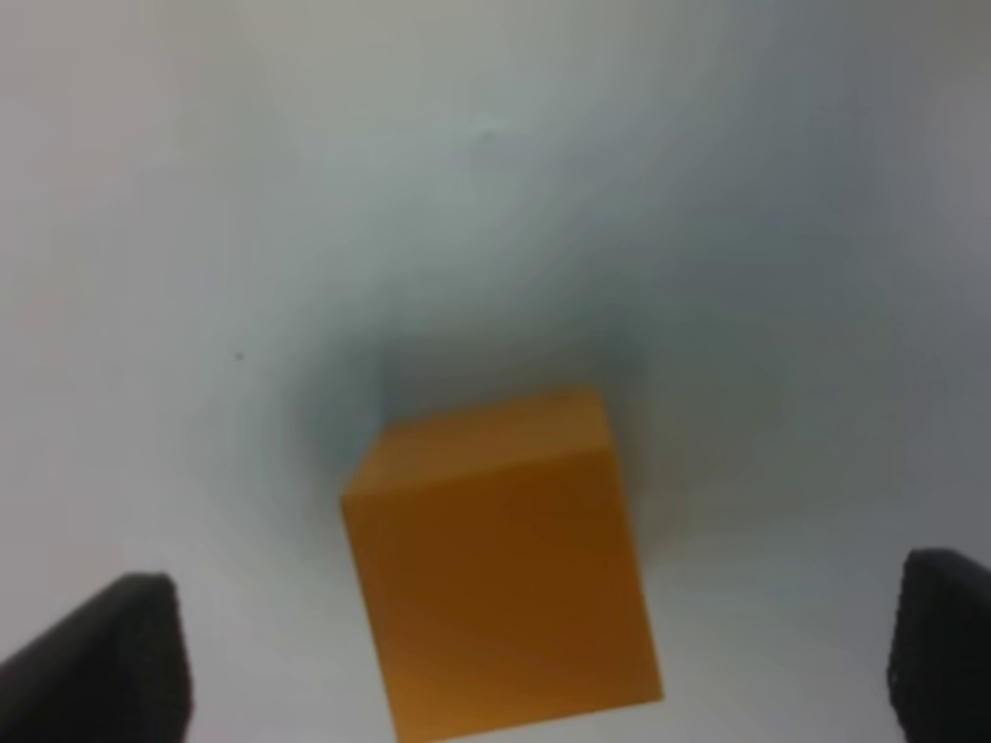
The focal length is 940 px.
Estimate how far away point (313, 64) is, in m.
0.153
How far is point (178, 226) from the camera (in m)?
0.158
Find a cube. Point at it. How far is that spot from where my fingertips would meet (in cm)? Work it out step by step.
Where the fingertips would meet: at (518, 607), depth ≈ 12.0 cm
Cube: at (504, 565), depth ≈ 12.7 cm
Ahead = object depth − fingertip depth = 12.7 − 12.0 = 0.7 cm
Right of the fingertips ≈ -0.2 cm
Down from the fingertips ≈ -0.4 cm
Distance = √(ahead² + right² + down²) = √(0.7² + (-0.2)² + (-0.4)²) = 0.8 cm
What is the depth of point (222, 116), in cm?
15.5
